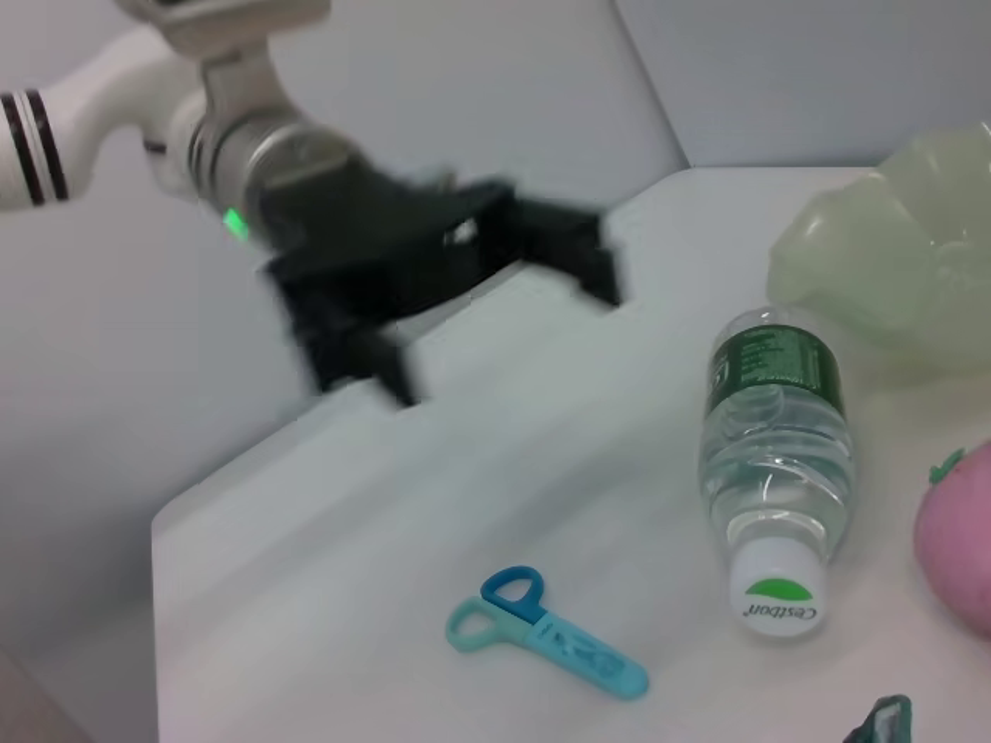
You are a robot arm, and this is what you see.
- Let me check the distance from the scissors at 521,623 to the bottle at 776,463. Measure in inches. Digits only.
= 5.5
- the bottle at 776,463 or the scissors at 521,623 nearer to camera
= bottle
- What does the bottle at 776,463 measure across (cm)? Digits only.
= 5.7
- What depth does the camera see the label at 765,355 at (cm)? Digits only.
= 40.3
